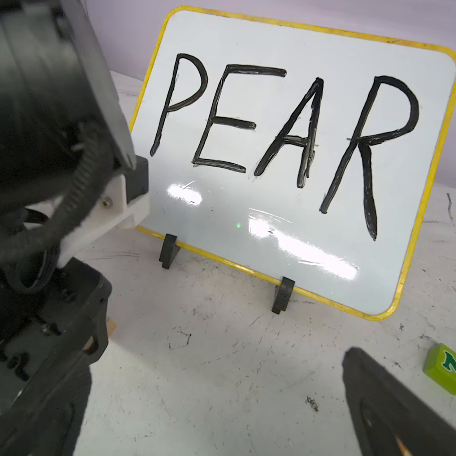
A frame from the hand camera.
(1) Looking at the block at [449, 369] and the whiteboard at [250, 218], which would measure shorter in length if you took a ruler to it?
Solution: block
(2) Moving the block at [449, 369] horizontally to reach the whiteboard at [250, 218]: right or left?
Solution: left
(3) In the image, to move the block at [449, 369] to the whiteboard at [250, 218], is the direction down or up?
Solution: up
